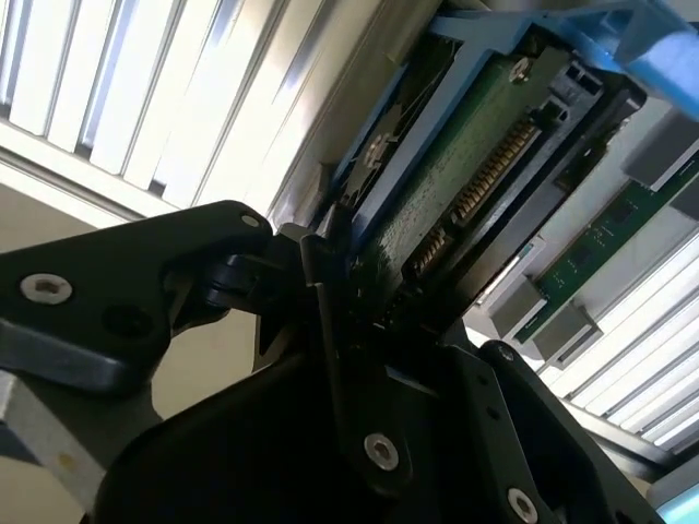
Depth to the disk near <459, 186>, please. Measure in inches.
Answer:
around 4.1 inches
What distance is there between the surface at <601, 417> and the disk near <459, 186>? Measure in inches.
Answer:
around 12.7 inches
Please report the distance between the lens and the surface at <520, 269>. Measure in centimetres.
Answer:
around 25.3 centimetres
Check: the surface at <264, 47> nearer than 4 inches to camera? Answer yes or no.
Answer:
no
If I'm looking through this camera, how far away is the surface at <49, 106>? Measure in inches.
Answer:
around 8.8 inches
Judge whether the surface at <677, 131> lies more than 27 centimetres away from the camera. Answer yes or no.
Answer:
no
